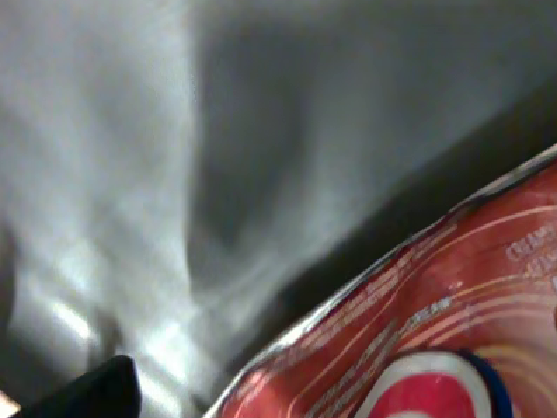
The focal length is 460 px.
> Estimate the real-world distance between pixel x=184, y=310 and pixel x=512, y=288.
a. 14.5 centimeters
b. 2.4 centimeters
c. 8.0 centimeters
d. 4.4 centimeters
c.
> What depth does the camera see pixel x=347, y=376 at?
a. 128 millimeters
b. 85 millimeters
b.
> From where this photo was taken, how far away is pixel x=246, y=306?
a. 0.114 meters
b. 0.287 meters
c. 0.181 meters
a.
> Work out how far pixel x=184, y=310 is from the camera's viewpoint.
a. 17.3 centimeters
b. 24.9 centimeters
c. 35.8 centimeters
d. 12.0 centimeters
d.
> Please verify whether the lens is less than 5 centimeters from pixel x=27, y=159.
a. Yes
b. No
b.
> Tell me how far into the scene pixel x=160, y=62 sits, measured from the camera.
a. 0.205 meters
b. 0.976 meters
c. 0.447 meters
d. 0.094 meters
d.
